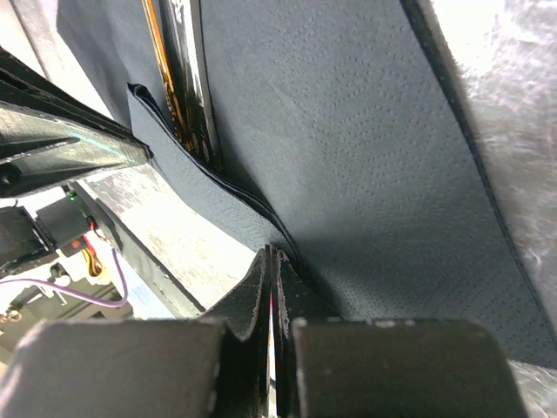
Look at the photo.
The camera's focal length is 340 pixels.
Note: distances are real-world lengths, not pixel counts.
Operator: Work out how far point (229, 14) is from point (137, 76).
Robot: roughly 8.4 cm
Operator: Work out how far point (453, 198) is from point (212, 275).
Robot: roughly 19.8 cm
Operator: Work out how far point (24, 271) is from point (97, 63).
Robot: roughly 38.6 cm
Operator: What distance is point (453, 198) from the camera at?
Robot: I'd estimate 7.7 cm.
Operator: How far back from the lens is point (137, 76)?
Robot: 16.3 cm or so.
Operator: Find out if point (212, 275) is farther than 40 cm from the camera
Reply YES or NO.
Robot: NO
